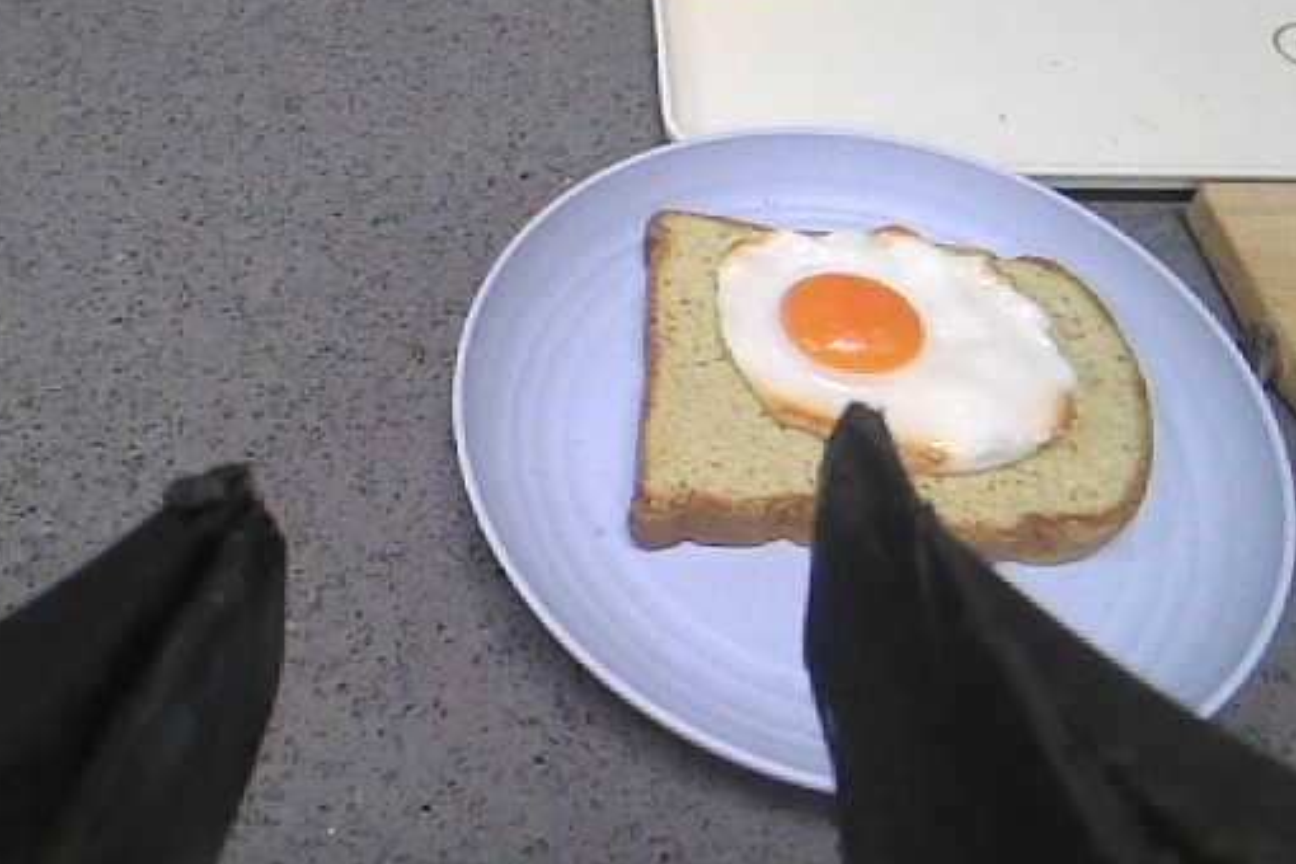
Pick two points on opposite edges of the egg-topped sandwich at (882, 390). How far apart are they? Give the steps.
Real size ≈ 14.1 cm
Edge pixels: (646, 377), (1146, 406)
Apparent size = sqrt((1146 - 646)^2 + (406 - 377)^2) = 501 px
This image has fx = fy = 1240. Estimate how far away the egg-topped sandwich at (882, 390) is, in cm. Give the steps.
Depth = focal length * real size / apparent size = 1240 * 14.1 / 501 = 34.9 cm
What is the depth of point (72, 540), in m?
0.343
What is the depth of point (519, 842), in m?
0.290
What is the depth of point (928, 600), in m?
0.096
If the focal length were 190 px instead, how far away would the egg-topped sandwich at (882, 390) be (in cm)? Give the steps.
Depth = focal length * real size / apparent size = 190 * 14.1 / 501 = 5.3 cm
